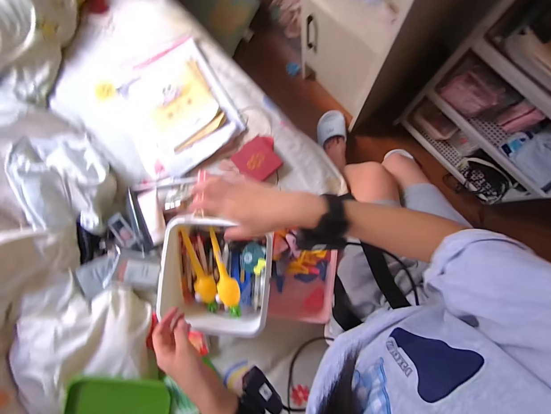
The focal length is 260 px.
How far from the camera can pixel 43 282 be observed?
0.527 meters

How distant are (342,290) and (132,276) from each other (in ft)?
1.433

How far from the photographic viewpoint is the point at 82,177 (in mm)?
544

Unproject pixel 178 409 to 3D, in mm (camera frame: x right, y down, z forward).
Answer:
(-194, 406, 517)

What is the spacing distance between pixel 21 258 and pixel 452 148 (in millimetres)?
1283

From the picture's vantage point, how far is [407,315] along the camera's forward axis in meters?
0.374

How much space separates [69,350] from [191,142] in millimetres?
464

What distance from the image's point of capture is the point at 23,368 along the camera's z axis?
491 millimetres

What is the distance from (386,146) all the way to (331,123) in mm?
273

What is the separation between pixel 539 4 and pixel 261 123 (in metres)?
0.574

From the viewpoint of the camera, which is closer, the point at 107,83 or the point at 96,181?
the point at 96,181

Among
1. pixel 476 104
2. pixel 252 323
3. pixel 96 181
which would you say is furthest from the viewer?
pixel 476 104

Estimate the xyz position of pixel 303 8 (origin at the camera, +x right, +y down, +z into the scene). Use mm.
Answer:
(80, -562, 731)

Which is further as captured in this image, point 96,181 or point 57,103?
point 57,103

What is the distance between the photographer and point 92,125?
2.015ft

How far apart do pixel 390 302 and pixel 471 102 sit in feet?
2.024

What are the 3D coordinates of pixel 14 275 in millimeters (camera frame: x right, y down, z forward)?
(-514, 135, 507)

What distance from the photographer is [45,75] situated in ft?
2.078

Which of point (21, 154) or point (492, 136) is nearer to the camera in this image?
point (21, 154)

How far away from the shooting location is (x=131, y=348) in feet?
1.658

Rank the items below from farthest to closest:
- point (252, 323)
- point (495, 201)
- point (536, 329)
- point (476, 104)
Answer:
point (495, 201)
point (476, 104)
point (252, 323)
point (536, 329)

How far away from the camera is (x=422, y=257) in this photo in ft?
1.035

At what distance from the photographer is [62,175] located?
53.8 centimetres
